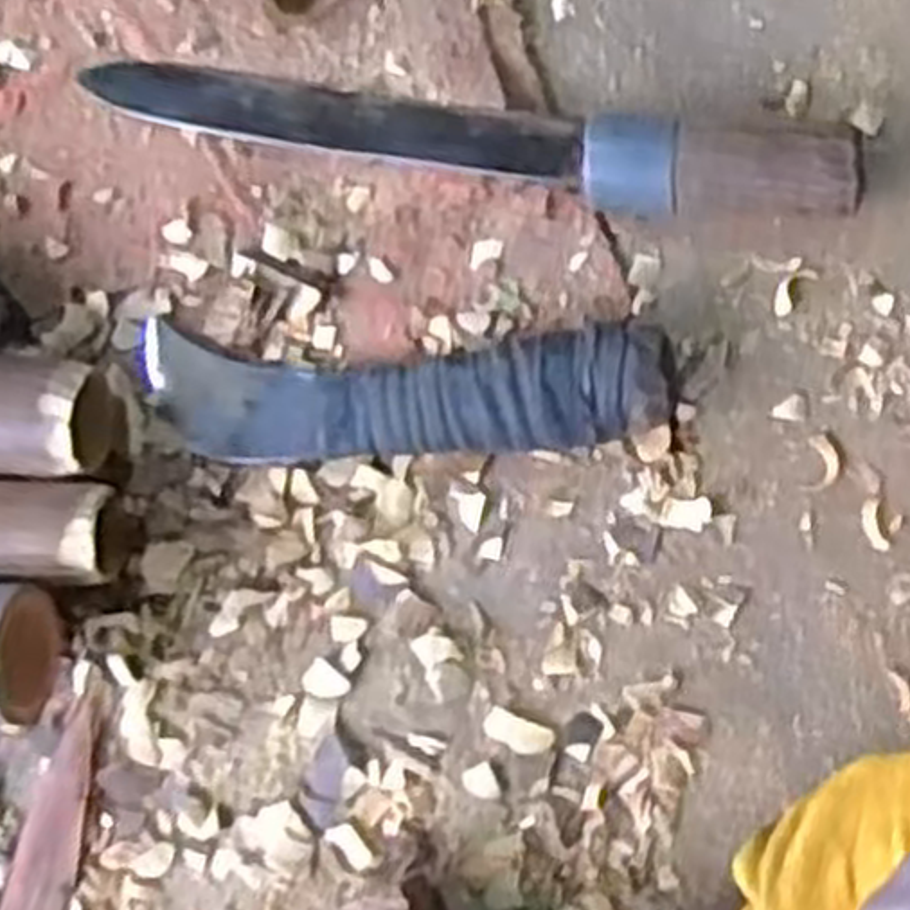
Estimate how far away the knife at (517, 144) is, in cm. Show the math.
Opposite edges: (96, 99), (863, 169)
Actual size parallel to the image plane ≈ 31.4 cm
Size in pixels = sqrt((863 - 96)^2 + (169 - 99)^2) = 770 px
Focal length ≈ 1410 px
Distance from the camera = focal length * actual size / size in pixels = 1410 * 31.4 / 770 = 57.5 cm
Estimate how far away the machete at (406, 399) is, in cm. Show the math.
Opposite edges: (146, 388), (676, 395)
Actual size parallel to the image plane ≈ 20.7 cm
Size in pixels = sqrt((676 - 146)^2 + (395 - 388)^2) = 530 px
Distance from the camera = focal length * actual size / size in pixels = 1410 * 20.7 / 530 = 55.1 cm
